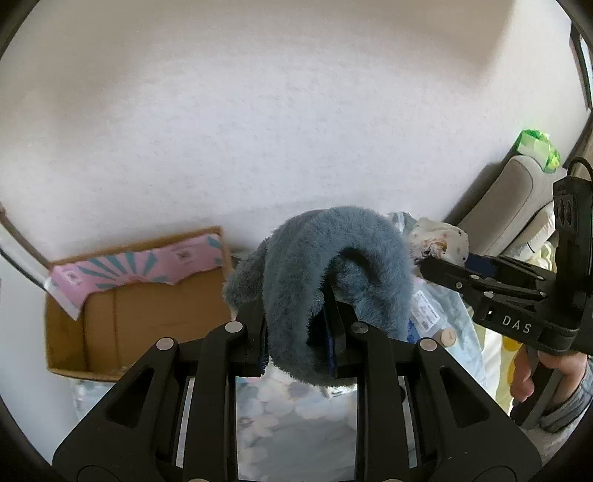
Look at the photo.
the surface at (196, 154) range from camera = 19.8 cm
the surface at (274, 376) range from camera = 26.6 cm
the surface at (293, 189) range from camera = 26.6 cm
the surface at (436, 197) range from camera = 35.2 cm
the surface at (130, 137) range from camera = 15.9 cm
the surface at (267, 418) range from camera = 23.0 cm
